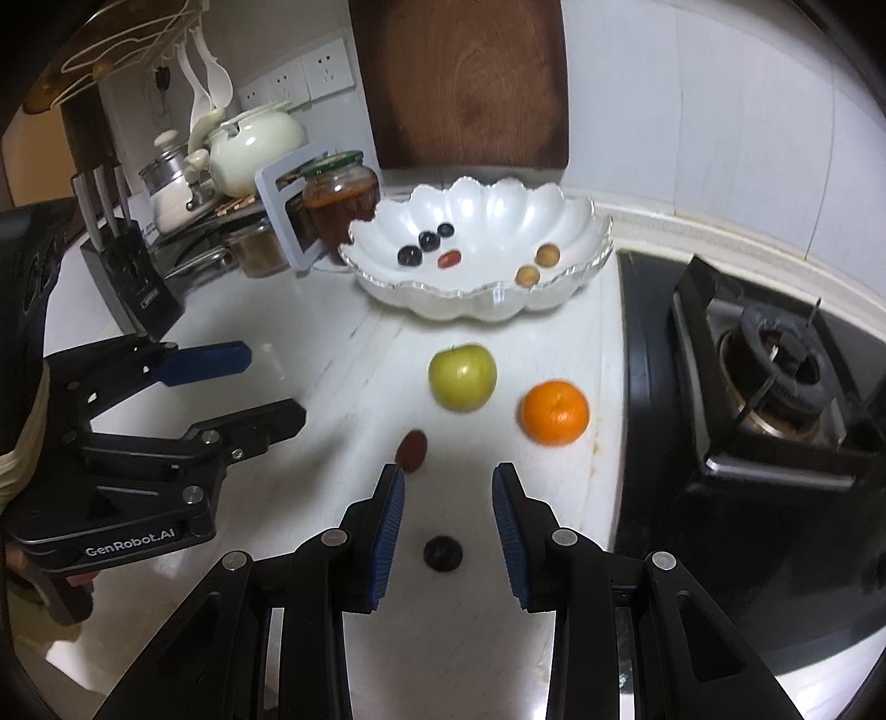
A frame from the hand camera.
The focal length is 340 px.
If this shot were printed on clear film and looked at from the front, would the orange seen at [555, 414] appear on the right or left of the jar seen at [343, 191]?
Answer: right
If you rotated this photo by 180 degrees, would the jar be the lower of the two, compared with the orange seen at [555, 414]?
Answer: yes
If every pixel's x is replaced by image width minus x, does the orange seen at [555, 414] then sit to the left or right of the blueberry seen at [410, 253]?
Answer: left
